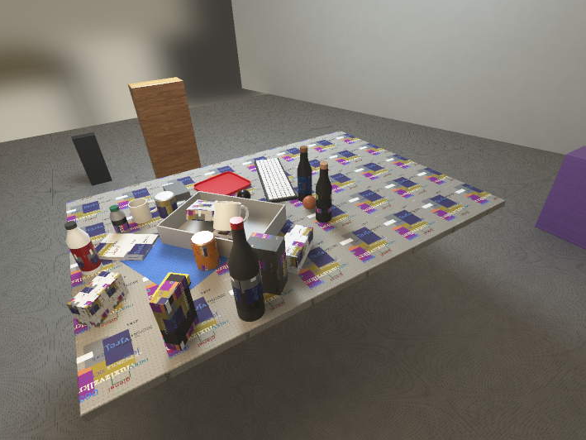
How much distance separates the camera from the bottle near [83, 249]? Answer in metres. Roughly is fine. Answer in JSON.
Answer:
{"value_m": 1.0}
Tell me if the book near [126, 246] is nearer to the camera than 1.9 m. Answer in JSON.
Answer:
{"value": true}
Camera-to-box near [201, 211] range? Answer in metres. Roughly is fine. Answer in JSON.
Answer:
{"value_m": 1.1}
